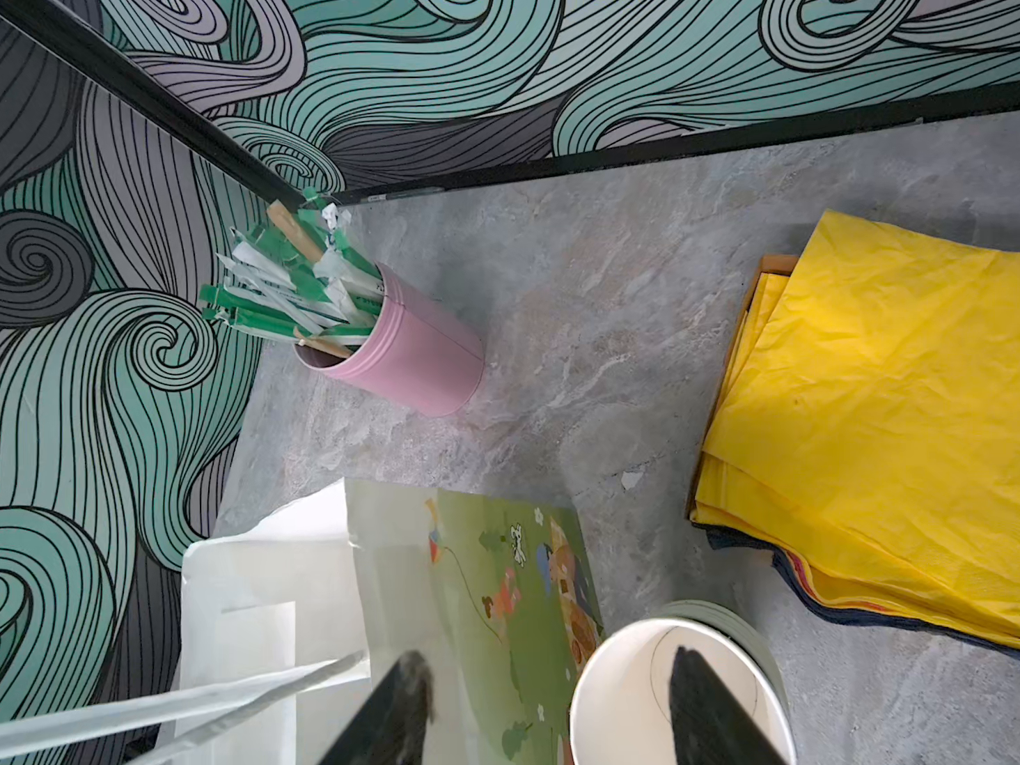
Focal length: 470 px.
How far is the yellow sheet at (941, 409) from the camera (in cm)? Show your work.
Real size ~ 23.8 cm
Opposite edges: (896, 627), (976, 248)
Apparent size = sqrt((976 - 896)**2 + (627 - 248)**2) = 387 px
Distance = focal length * real size / apparent size = 470 * 23.8 / 387 = 28.9 cm
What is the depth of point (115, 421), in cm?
57.1
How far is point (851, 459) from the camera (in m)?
0.32
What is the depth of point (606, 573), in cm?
41.3
